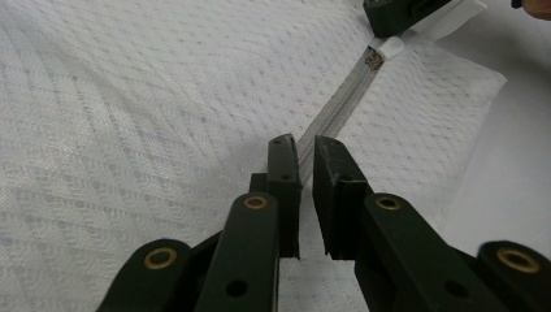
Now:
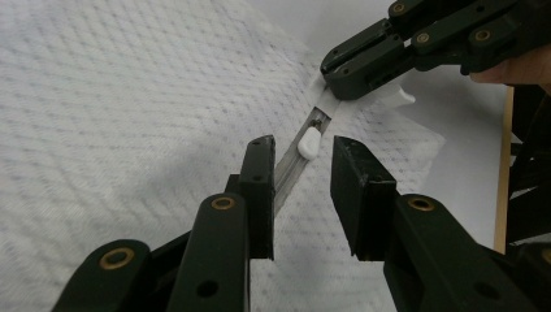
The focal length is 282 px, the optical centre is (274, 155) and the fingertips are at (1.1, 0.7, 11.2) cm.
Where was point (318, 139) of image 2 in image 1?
[372, 77]
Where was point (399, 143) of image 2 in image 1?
[458, 80]
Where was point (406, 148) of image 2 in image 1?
[465, 85]
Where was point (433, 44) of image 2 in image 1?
out of view
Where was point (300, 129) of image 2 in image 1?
[355, 65]
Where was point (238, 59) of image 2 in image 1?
out of view
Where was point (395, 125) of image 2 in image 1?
[452, 65]
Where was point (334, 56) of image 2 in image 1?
out of view
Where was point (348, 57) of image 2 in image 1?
out of view
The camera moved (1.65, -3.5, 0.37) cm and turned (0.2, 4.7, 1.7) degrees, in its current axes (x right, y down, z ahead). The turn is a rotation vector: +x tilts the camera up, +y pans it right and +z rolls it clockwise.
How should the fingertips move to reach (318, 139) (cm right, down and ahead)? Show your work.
Same point in image 1: (372, 77)
Lens distortion: small
Corrected for the turn = (372, 77) rotated by (-0.2, -4.7, -1.7) degrees = (344, 77)
Disparity in y = 77 - 139 = -62 px
Pixels from centre = 77 - 155 = -78 px
Depth = (focal length · move down - pixels from centre · move ahead) / disparity = (282 · (-3.5) - (-78) · 0.37) / (-62) = (-987 - (-28.86)) / (-62) = -958.14 / (-62) = 15.5 cm
Right of the camera = (x - centre x) · depth / focal length = (318 - 274) · 15.5 / 282 = 2.4 cm
Down from the camera = (y - centre y) · depth / focal length = (139 - 155) · 15.5 / 282 = -0.9 cm
Offset = (right, down, depth) - fingertips = (2.4, -0.9, 15.5) - (1.1, 0.7, 11.2) = (1.3, -1.6, 4.3) cm
Between the fingers? no
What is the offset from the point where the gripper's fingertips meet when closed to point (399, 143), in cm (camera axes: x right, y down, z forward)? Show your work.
Same point in image 1: (458, 80)
Lens distortion: small
Corrected for the turn = (458, 80) rotated by (-0.2, -4.7, -1.7) degrees = (424, 80)
Disparity in y = 80 - 143 = -63 px
Pixels from centre = 80 - 155 = -75 px
Depth = (focal length · move down - pixels from centre · move ahead) / disparity = (282 · (-3.5) - (-75) · 0.37) / (-63) = (-987 - (-27.75)) / (-63) = -959.25 / (-63) = 15.2 cm
Right of the camera = (x - centre x) · depth / focal length = (399 - 274) · 15.2 / 282 = 6.7 cm
Down from the camera = (y - centre y) · depth / focal length = (143 - 155) · 15.2 / 282 = -0.6 cm
Offset = (right, down, depth) - fingertips = (6.7, -0.6, 15.2) - (1.1, 0.7, 11.2) = (5.6, -1.3, 4.0) cm
Between the fingers? no
